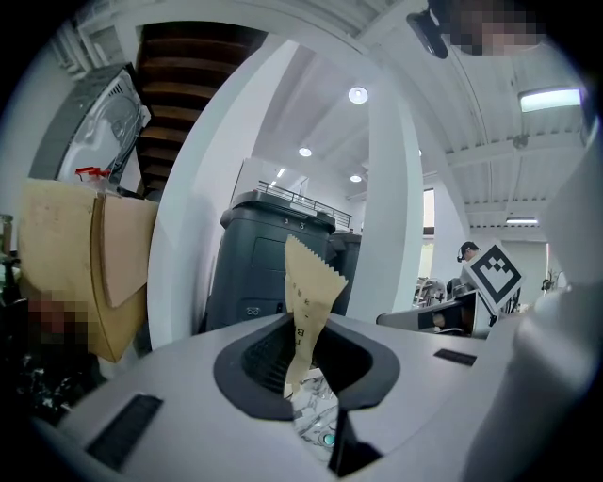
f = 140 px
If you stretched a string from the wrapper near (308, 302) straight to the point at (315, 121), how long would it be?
Around 218.1in
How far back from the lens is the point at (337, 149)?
Around 191.0in
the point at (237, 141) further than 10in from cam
Yes
